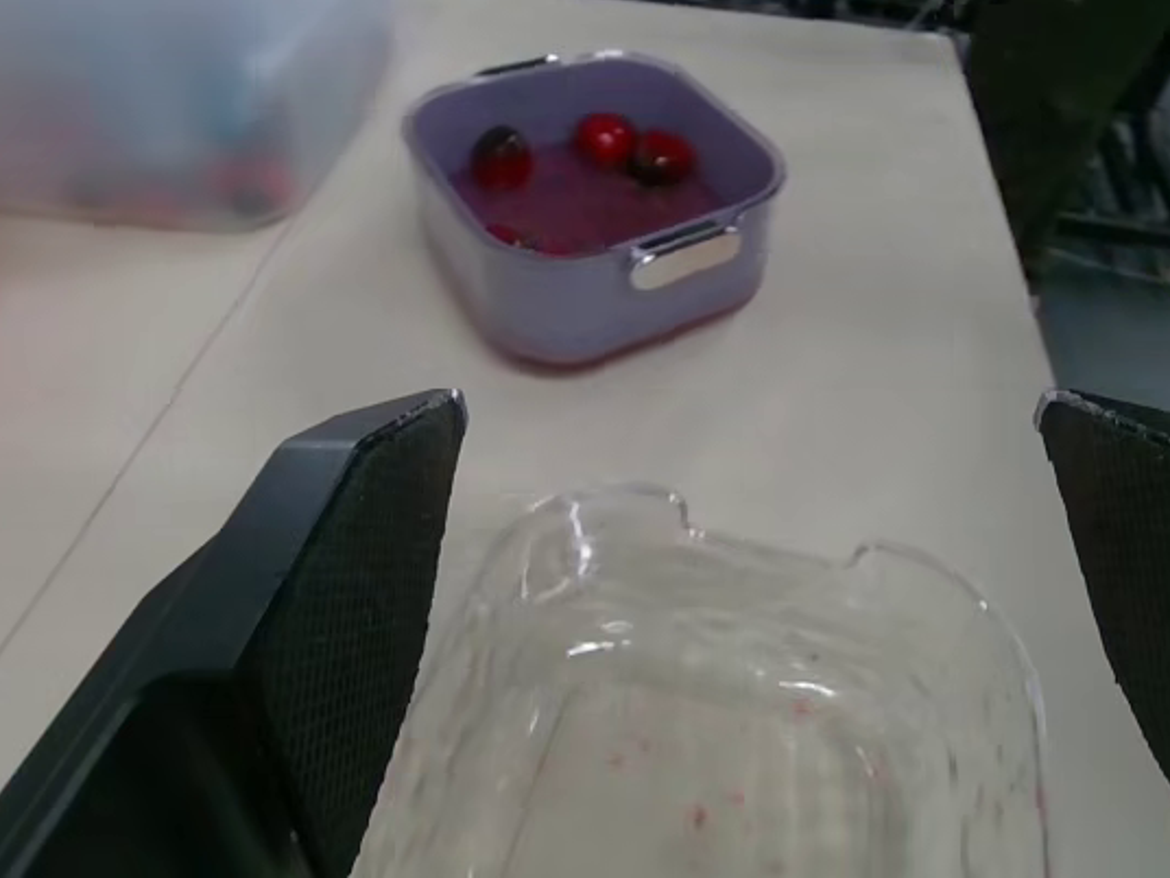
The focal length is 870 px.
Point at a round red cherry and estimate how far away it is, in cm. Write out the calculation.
Pixel: (603, 136)
Edge pixels: (572, 140), (636, 140)
Size in pixels = 636 - 572 = 64 px
Real size ≈ 3.3 cm
Depth = focal length * real size / size in pixels = 870 * 3.3 / 64 = 44.9 cm
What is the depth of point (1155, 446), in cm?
7.8
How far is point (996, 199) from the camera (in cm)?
52.5
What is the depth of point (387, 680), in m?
0.077
